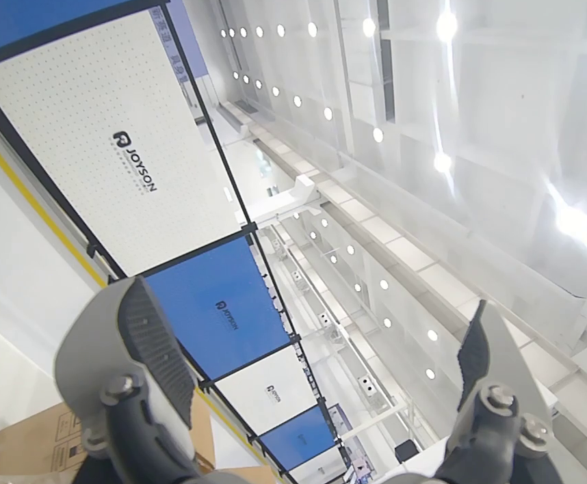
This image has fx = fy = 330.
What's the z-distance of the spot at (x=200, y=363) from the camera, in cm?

That's 318.3 centimetres.

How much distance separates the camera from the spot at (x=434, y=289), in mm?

Maybe 5921 millimetres.

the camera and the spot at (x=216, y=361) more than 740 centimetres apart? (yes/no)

No

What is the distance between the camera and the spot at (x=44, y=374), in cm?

Depth: 50.4 centimetres.

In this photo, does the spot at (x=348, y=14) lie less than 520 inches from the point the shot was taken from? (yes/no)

Yes

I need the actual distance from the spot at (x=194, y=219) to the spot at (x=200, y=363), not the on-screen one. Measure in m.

Straight line: 1.542 metres.

